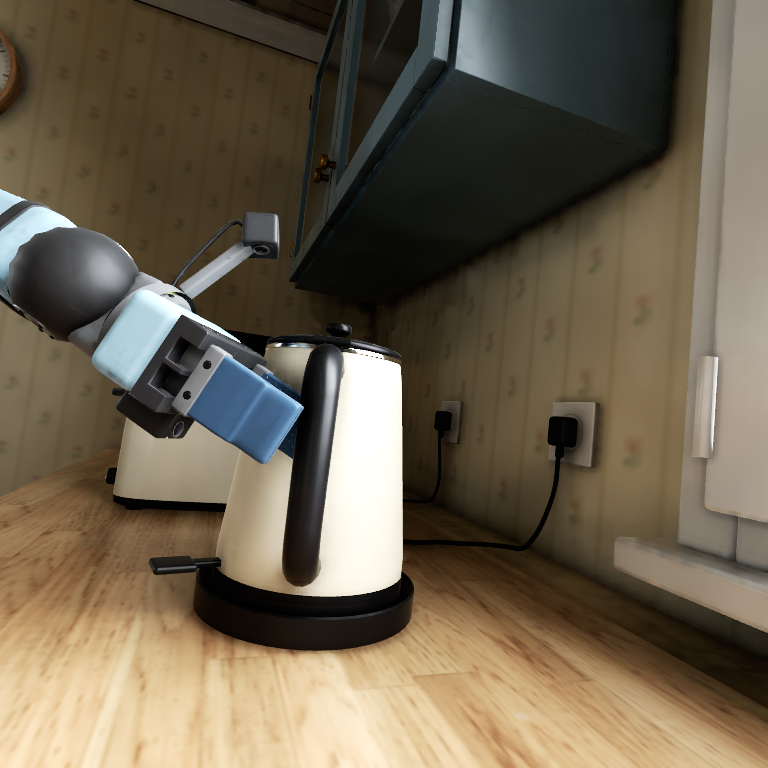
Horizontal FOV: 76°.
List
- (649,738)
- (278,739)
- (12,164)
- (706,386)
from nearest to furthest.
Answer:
(278,739), (649,738), (706,386), (12,164)

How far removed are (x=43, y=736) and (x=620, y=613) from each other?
18.67 inches

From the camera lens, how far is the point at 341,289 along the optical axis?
1373 mm

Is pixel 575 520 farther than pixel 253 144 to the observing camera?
No

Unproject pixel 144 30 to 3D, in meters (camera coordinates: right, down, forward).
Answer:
(-0.690, -1.018, 1.402)

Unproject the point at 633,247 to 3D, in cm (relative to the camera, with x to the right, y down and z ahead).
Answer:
(31.1, -17.0, 60.6)

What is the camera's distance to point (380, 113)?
651 millimetres

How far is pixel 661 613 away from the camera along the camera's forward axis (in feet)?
1.629

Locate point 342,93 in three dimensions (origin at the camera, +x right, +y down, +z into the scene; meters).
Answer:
(-0.081, -0.568, 0.951)

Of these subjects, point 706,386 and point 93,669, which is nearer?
point 93,669

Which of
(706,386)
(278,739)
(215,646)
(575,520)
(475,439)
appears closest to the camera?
(278,739)

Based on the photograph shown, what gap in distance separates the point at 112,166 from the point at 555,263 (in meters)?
1.268

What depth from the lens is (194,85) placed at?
144.3cm

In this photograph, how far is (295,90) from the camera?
5.062 feet

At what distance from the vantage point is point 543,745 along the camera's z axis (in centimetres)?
25.6

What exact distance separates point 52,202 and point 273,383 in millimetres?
1368

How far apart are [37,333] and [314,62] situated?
116.9cm

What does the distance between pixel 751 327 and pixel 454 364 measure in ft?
2.206

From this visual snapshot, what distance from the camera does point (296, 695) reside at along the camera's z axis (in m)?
0.276

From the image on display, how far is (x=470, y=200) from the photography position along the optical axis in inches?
29.59

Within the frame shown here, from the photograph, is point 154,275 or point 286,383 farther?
point 154,275

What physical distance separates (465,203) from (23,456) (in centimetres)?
127.7

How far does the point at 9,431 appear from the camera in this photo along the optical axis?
4.149 ft
